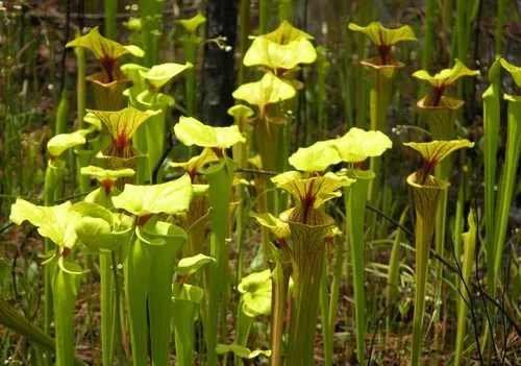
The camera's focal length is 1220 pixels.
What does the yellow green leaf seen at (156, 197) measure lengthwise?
0.4 feet

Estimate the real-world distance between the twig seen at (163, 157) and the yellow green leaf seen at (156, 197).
1.0 feet

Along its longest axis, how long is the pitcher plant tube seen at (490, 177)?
1.7 feet

